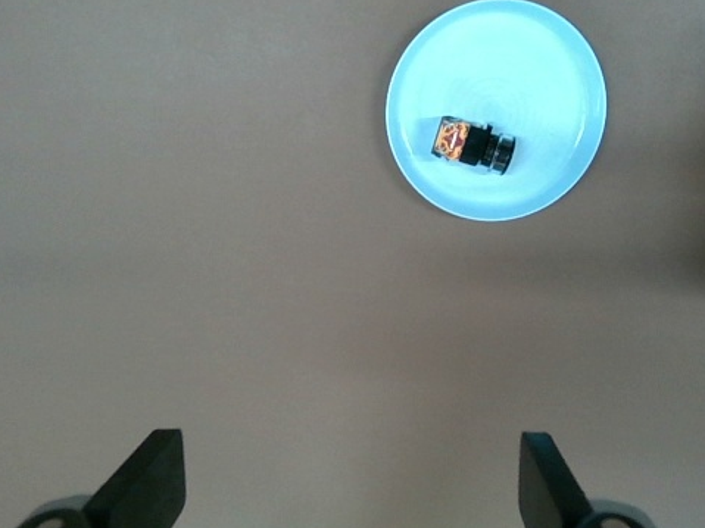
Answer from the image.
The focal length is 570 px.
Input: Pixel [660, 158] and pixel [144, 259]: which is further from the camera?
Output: pixel [144, 259]
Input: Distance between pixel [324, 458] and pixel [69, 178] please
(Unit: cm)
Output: 37.9 centimetres
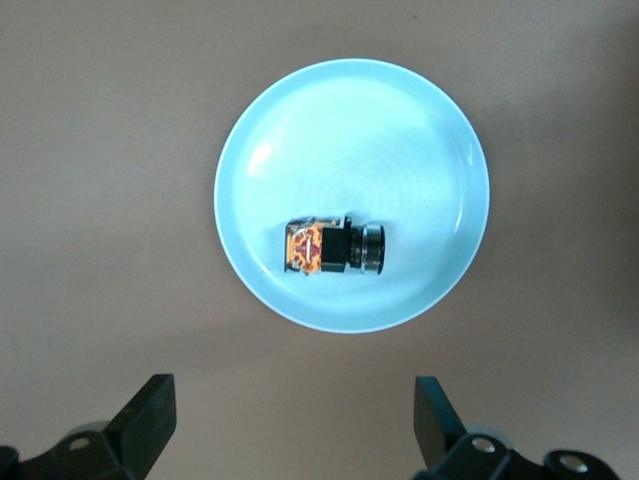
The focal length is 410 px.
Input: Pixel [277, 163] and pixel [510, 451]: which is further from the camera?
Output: pixel [277, 163]
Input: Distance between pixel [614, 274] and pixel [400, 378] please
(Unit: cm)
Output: 18.0 centimetres
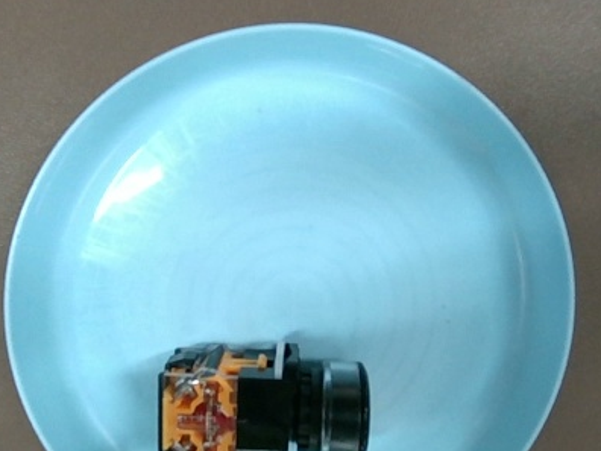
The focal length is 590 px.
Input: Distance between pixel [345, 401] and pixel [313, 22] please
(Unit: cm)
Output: 12.6 centimetres
